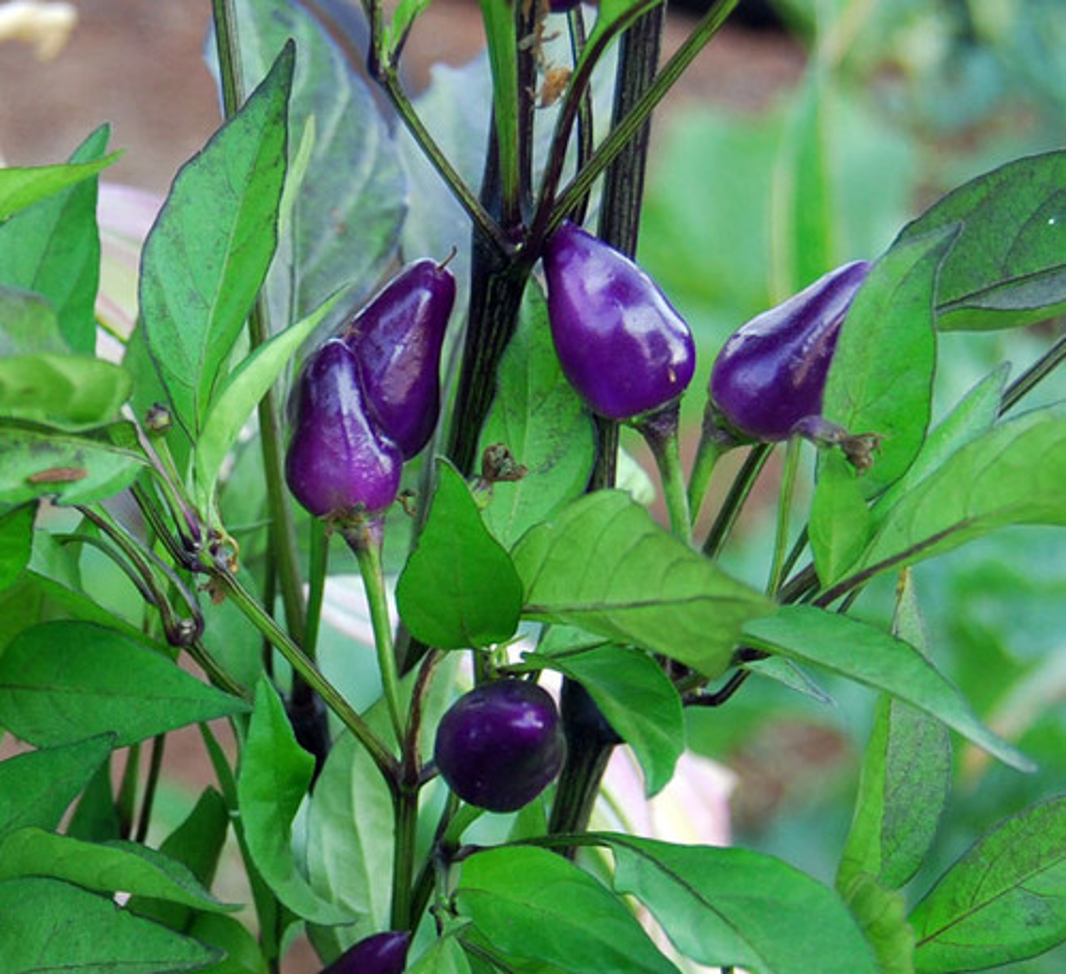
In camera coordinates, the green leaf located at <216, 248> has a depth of 0.280 m.
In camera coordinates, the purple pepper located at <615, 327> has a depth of 0.281 m.
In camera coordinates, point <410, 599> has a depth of 0.269 m.
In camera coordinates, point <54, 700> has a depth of 0.297 m.
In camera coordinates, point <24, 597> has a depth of 0.312 m.
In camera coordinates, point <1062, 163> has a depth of 0.297 m.
